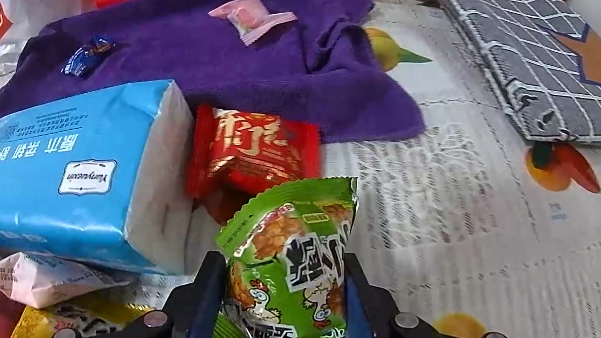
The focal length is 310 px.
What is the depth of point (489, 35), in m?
0.187
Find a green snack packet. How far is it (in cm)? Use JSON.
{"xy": [281, 323], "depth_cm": 9.3}
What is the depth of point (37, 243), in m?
0.108
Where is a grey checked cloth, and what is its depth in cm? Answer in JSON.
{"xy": [534, 73], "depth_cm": 17.2}
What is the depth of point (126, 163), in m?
0.111
